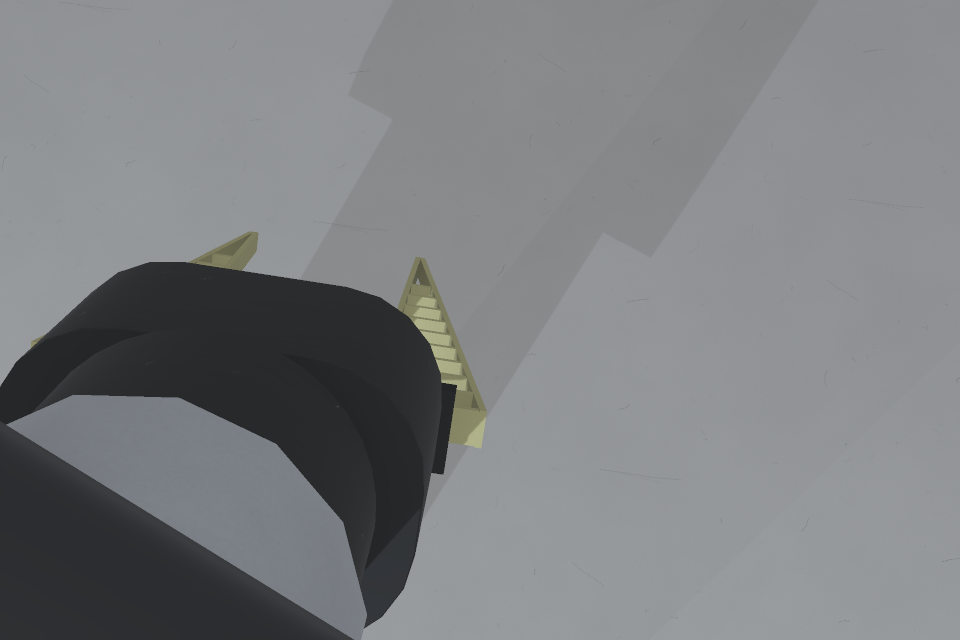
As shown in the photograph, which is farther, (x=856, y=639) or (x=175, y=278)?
(x=856, y=639)

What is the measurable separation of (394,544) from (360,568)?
0.027m

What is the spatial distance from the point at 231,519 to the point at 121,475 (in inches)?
0.60

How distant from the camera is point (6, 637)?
0.453ft

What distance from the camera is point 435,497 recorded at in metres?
0.603

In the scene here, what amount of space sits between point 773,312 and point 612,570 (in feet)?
0.428

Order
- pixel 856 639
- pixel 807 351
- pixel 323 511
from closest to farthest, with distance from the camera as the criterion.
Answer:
pixel 323 511
pixel 856 639
pixel 807 351

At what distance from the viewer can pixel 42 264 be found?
25.21 inches

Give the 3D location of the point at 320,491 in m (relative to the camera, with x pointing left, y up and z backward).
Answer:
(0.025, -0.027, -0.233)

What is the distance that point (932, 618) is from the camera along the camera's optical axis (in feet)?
1.920

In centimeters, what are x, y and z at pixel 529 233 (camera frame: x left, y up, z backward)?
(-2.1, 3.7, -64.4)

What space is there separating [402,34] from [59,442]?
0.499m

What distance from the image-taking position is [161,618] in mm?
148

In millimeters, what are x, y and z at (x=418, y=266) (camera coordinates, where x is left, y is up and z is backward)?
(18, 16, -437)

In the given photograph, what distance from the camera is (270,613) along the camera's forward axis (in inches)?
6.32

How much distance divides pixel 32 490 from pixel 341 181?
1.645 feet

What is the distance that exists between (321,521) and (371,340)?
2.79 inches

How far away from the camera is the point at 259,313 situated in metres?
0.285

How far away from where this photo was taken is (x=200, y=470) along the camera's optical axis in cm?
20.4

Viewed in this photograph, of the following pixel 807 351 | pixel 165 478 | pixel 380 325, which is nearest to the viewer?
pixel 165 478

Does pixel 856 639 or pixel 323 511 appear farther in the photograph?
pixel 856 639

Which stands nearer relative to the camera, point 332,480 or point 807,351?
point 332,480

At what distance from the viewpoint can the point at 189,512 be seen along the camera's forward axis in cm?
19.2
